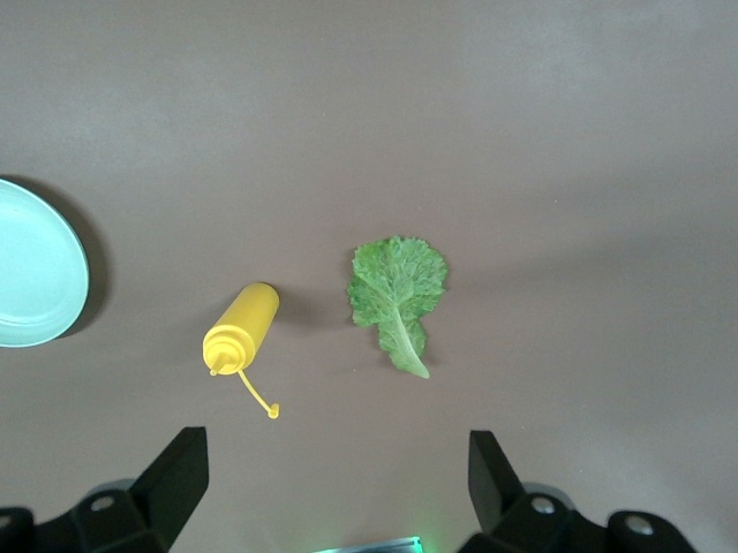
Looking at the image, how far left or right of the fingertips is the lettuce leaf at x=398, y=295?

Around 1.8 inches right.

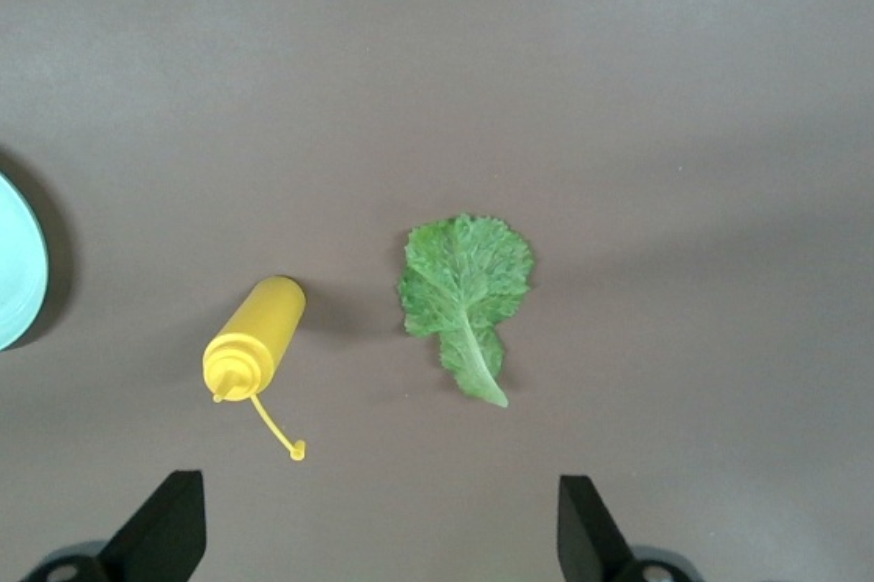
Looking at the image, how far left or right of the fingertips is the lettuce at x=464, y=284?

Around 1.8 inches right.

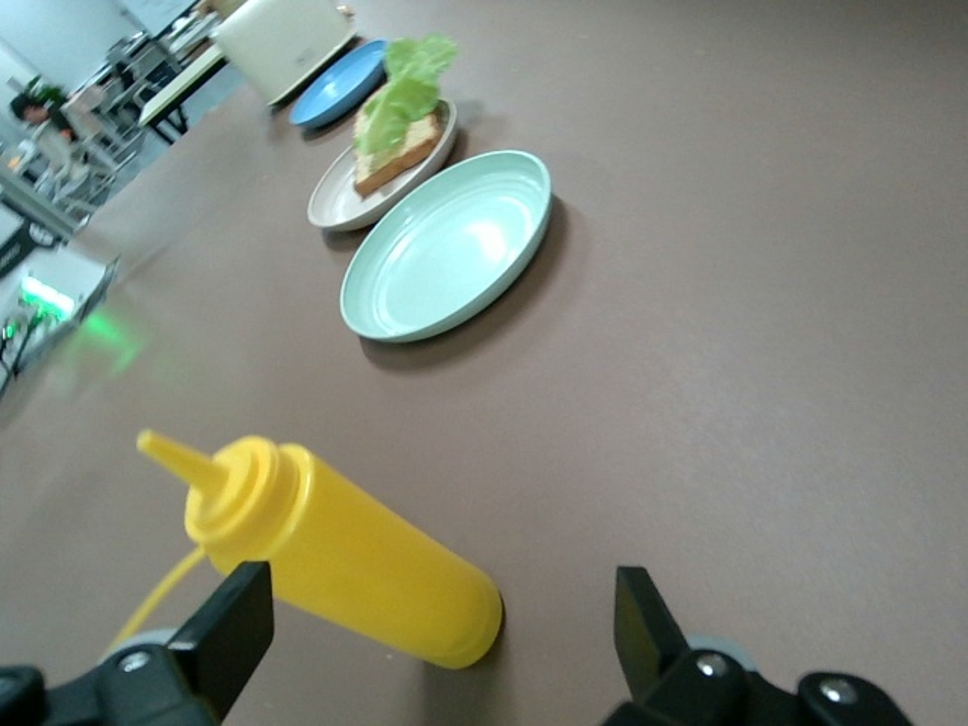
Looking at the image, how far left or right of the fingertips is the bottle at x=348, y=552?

Around 1.4 inches left.

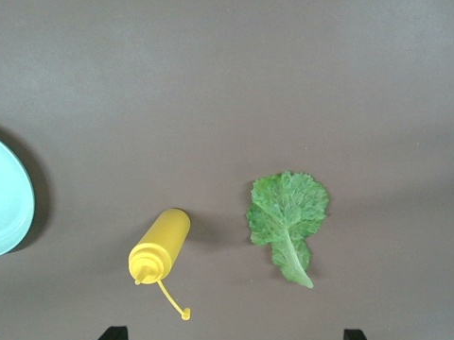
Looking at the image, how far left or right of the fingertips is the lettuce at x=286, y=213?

Around 1.8 inches right.

